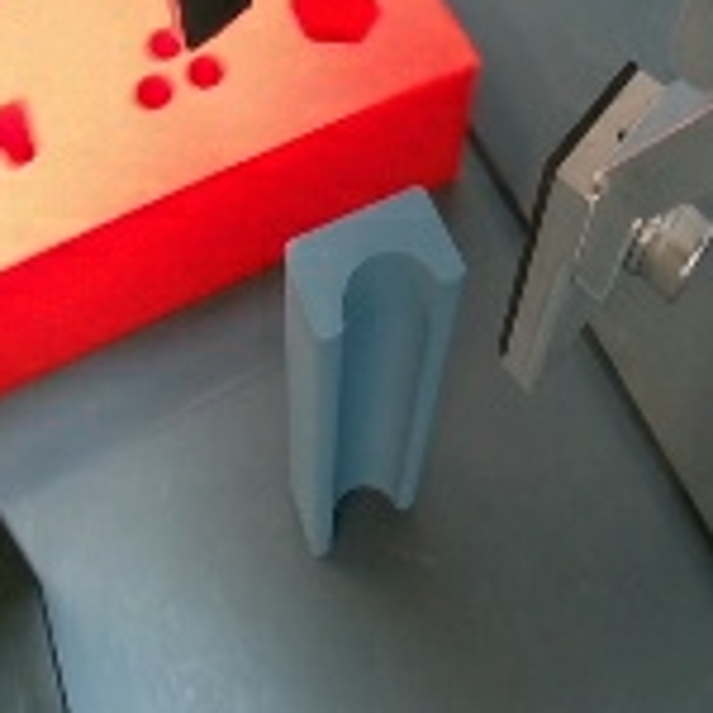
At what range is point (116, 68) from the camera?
26.7cm

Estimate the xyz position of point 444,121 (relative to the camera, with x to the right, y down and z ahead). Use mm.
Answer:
(35, -70, 292)

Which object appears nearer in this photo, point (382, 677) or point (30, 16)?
point (382, 677)

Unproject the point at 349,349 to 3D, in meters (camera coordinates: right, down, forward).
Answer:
(-0.002, -0.002, 0.199)

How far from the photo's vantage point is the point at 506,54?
1.032 feet

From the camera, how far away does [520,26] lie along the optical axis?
311mm

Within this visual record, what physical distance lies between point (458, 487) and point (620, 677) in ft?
0.219

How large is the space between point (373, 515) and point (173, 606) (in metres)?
0.070

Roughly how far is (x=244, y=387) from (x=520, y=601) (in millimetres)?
111

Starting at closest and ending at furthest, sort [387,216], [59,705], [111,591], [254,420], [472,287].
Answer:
[387,216] < [59,705] < [111,591] < [254,420] < [472,287]

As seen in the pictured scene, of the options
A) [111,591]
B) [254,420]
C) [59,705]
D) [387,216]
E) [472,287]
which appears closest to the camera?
[387,216]

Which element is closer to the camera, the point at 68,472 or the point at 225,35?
the point at 68,472

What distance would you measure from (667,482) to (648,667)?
5.2 centimetres

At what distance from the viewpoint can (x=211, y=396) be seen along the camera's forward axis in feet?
0.891

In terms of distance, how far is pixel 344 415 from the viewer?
0.725 ft

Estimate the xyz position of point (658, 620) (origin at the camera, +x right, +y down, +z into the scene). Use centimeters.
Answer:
(9.8, 6.4, 24.8)

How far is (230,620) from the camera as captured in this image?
0.786 feet

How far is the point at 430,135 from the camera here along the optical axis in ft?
0.963

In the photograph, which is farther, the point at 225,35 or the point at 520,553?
the point at 225,35

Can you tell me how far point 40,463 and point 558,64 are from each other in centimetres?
22.9

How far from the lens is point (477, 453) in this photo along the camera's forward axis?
26.9cm

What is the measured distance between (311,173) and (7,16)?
5.07 inches

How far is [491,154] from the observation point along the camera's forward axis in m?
0.316
